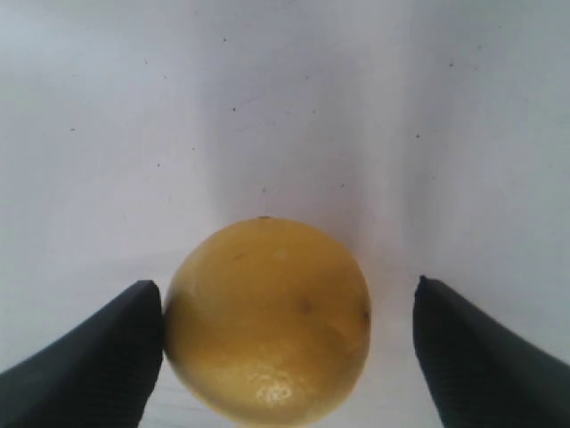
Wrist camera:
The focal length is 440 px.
Measure the sideways offset of the yellow lemon from the jaws. Give it in inches. Use signs: + is right.
-0.2
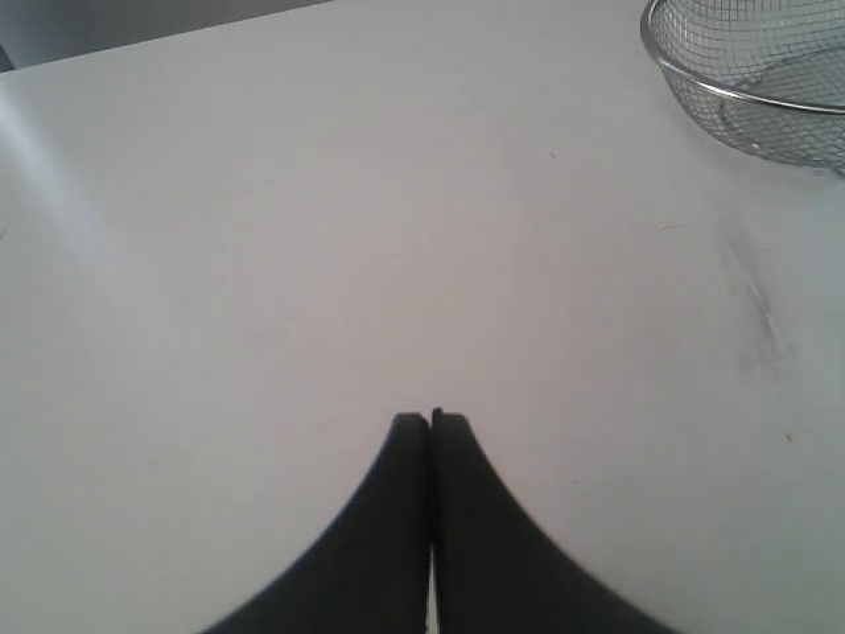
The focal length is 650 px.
Measure the sideways offset of the basket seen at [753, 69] from the jaws. Give it in inches. Positive means right.
+8.4
